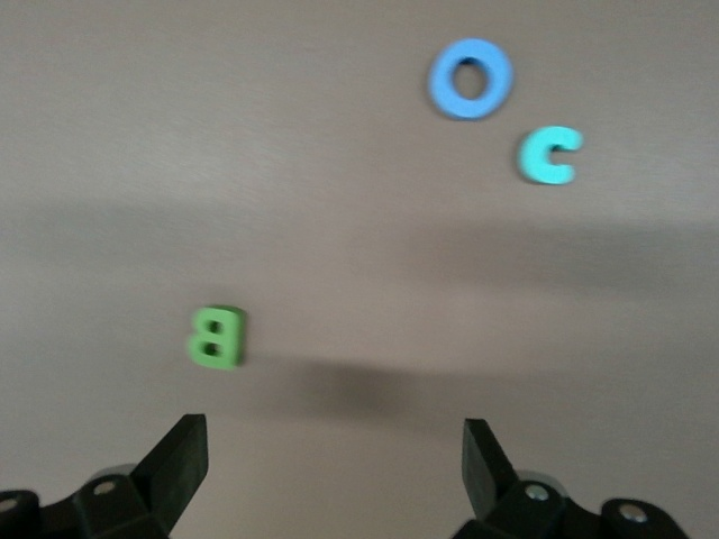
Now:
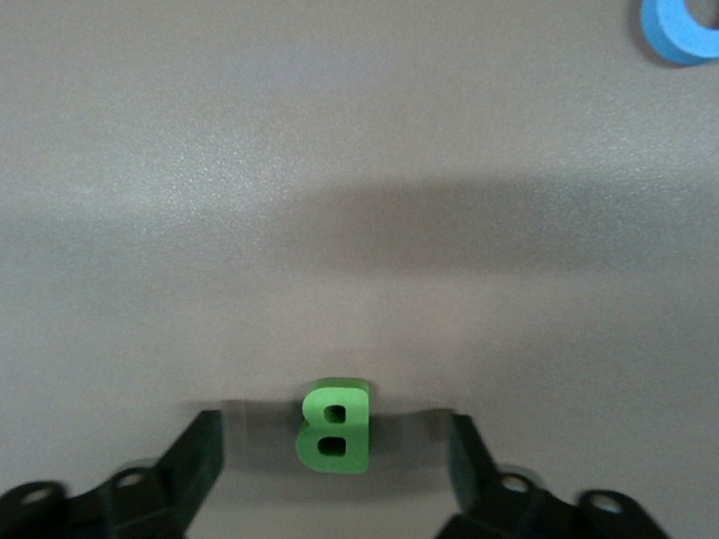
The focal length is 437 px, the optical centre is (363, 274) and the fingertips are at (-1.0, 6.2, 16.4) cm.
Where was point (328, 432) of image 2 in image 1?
[209, 339]
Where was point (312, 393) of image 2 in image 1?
[198, 310]
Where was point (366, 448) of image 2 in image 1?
[234, 354]
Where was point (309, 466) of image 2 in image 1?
[195, 361]
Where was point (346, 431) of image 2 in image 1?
[221, 340]
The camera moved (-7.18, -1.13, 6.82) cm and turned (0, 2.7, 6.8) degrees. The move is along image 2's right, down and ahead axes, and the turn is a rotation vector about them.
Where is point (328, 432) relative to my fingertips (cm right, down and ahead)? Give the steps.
Same point in image 1: (209, 339)
Lens distortion: small
With the camera's turn undone = (209, 339) rotated by (0, -2.7, -6.8) degrees = (195, 359)
Shift in x = 195 - 328 = -133 px
Pixels from centre = 195 - 363 = -168 px
Depth = (focal length * move right - pixels from centre * move ahead) / shift = (437 * (-7.18) - (-168) * 6.82) / (-133) = (-3137.66 - (-1145.76)) / (-133) = -1991.9 / (-133) = 15.0 cm
Right of the camera = (x - centre x) * depth / focal length = (328 - 363) * 15.0 / 437 = -1.2 cm
Down from the camera = (y - centre y) * depth / focal length = (432 - 274) * 15.0 / 437 = 5.4 cm
From the fingertips = (right, down, depth) - fingertips = (-1.2, 5.4, 15.0) - (-1.0, 6.2, 16.4) = (-0.2, -0.8, -1.4) cm
Would the fingertips close on that exact spot? yes
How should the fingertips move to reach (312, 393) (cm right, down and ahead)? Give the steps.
Same point in image 1: (198, 310)
Lens distortion: small
With the camera's turn undone = (198, 310) rotated by (0, -2.7, -6.8) degrees = (180, 332)
Shift in x = 180 - 312 = -132 px
Pixels from centre = 180 - 363 = -183 px
Depth = (focal length * move right - pixels from centre * move ahead) / shift = (437 * (-7.18) - (-183) * 6.82) / (-132) = (-3137.66 - (-1248.06)) / (-132) = -1889.6 / (-132) = 14.3 cm
Right of the camera = (x - centre x) * depth / focal length = (312 - 363) * 14.3 / 437 = -1.7 cm
Down from the camera = (y - centre y) * depth / focal length = (393 - 274) * 14.3 / 437 = 3.9 cm
From the fingertips = (right, down, depth) - fingertips = (-1.7, 3.9, 14.3) - (-1.0, 6.2, 16.4) = (-0.7, -2.3, -2.1) cm
Would the fingertips close on that exact spot? no
